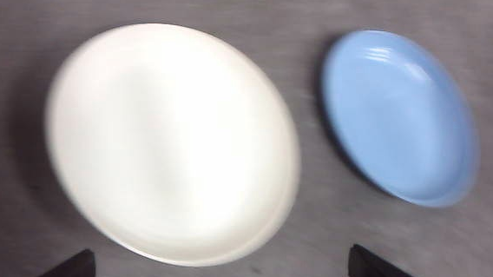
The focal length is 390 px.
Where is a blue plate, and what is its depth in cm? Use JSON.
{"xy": [399, 115], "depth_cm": 45.4}
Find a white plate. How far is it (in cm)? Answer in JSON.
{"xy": [174, 141], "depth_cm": 33.7}
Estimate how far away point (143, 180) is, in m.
0.316
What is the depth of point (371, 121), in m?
0.432
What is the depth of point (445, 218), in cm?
43.9
